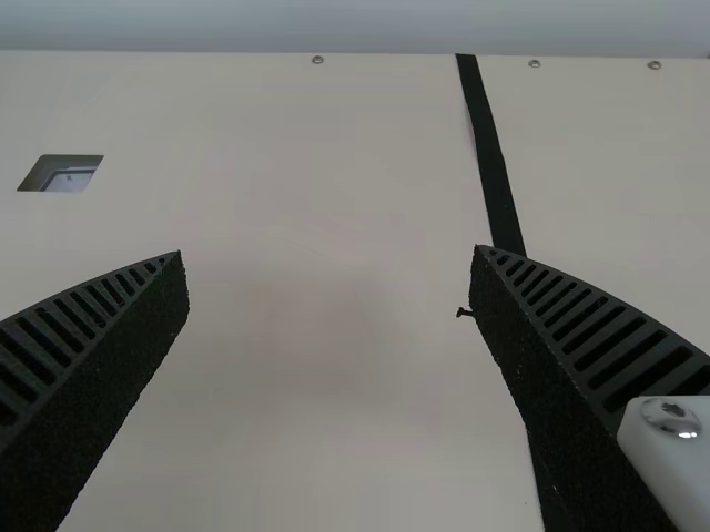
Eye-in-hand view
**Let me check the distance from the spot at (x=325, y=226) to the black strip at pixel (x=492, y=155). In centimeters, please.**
I'd say 17.6 centimeters.

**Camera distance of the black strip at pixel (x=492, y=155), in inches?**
I'd say 16.1 inches.

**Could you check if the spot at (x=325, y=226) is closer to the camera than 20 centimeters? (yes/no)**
No.

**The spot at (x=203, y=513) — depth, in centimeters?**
23.4 centimeters or so.

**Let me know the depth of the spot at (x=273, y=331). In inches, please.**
Somewhere near 11.8 inches.

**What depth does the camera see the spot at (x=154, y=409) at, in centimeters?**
Roughly 26.8 centimeters.

